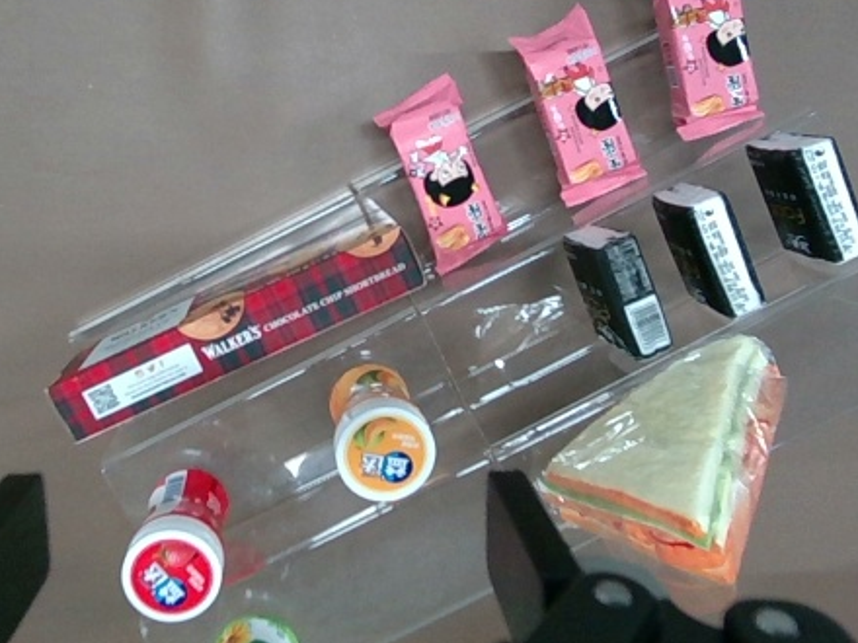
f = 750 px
To push the black packets at pixel (x=708, y=246) away from the gripper, which side of it should your hand go on, left or right, as seen from the camera?
Answer: Left.
If this photo were rotated 360 degrees, which side would the black packets at pixel (x=708, y=246) be on, left or right?
Answer: Right.
